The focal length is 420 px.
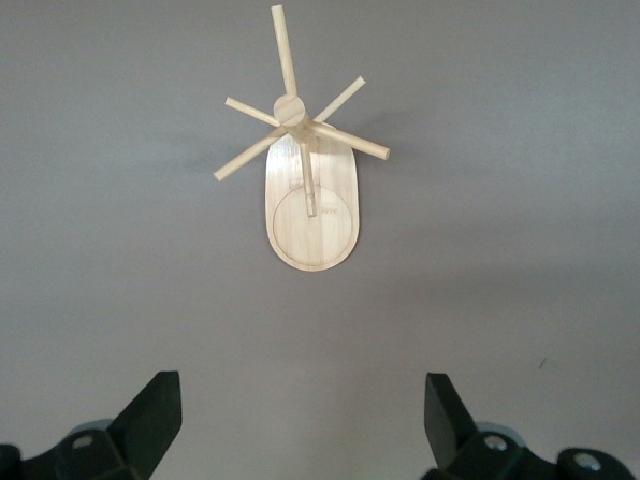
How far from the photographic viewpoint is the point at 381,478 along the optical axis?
680mm

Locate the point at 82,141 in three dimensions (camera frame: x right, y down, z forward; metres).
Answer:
(-0.353, -0.147, 0.621)

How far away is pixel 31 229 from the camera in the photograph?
64.2 centimetres

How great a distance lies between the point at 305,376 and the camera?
2.165 ft

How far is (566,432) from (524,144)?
0.47 m

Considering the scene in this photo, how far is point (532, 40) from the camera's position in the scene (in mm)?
580

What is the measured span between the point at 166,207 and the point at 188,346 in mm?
220

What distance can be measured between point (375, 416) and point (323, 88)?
51.3 centimetres

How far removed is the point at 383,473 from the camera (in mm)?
678

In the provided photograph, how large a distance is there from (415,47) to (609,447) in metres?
0.70

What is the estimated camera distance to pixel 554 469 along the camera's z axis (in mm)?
100

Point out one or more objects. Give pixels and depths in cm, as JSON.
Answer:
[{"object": "rack", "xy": [309, 209], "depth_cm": 43.8}]

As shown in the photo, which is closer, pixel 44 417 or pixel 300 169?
pixel 300 169

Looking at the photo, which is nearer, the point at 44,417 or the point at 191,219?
the point at 191,219

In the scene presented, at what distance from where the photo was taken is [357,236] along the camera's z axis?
0.62 meters

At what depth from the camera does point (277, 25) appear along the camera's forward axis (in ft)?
1.11

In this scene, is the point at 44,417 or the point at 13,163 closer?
the point at 13,163

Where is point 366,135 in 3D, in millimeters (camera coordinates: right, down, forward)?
(68, -152, 606)
